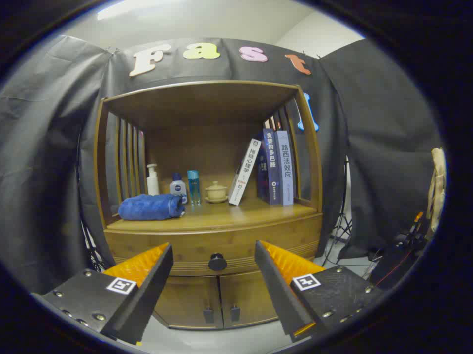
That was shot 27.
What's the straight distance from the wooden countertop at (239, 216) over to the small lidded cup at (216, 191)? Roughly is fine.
~20cm
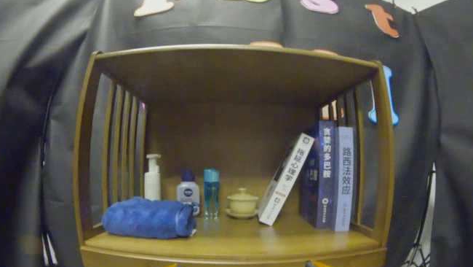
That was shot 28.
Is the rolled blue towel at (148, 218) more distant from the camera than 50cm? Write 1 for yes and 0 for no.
0
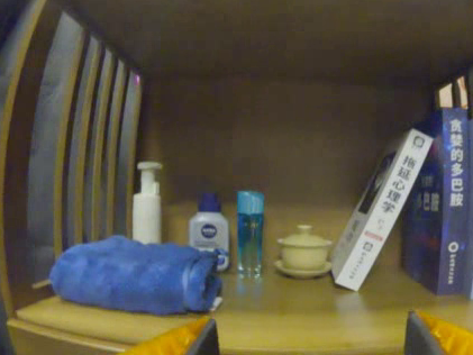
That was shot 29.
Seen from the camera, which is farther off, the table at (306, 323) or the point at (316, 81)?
the point at (316, 81)
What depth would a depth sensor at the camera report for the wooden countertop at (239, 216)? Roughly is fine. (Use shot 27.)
~39cm
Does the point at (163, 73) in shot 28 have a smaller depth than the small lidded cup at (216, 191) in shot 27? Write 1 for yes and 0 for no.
1
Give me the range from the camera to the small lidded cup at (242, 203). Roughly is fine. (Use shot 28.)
~56cm
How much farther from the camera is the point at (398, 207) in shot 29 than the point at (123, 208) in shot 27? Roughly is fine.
10cm
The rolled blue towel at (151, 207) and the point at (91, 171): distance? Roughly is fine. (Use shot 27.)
~51cm
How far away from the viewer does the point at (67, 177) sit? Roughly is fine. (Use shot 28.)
~62cm
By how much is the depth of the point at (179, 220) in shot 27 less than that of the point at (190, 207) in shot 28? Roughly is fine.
8cm
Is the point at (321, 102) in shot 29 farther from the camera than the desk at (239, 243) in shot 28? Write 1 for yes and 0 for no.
1
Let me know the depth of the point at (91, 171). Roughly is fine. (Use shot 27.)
~52cm
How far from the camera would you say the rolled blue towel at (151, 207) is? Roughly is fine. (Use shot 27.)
~35cm
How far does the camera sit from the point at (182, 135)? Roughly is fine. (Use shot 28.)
~70cm
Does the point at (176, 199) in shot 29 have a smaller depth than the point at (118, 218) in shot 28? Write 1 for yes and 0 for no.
0
